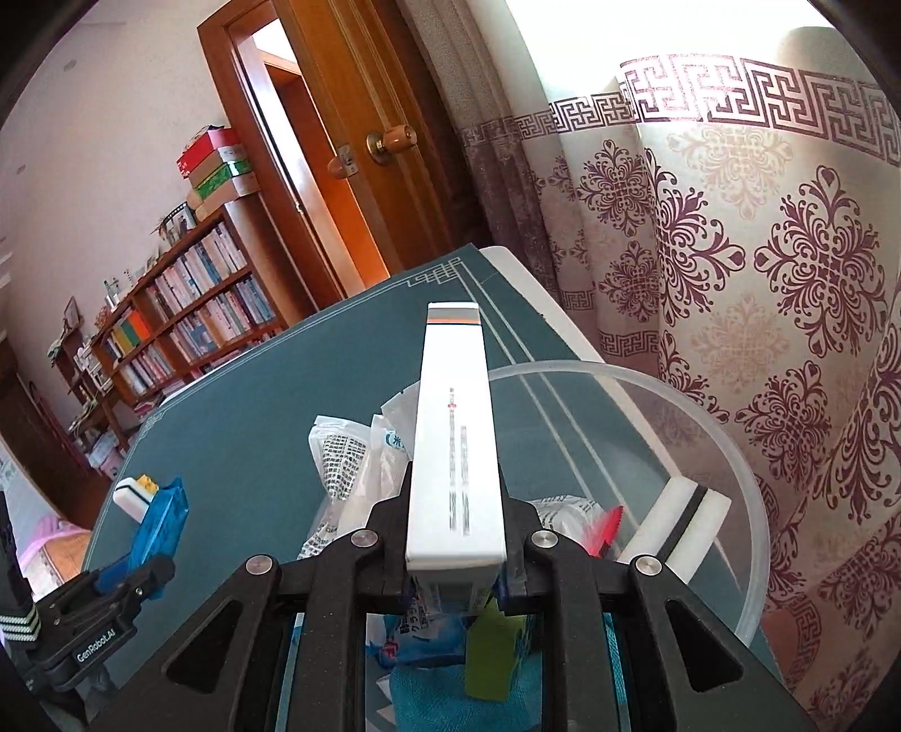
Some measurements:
To grasp the long white carton, the gripper must open about 20 mm.
The depth of the long white carton is 71 mm.
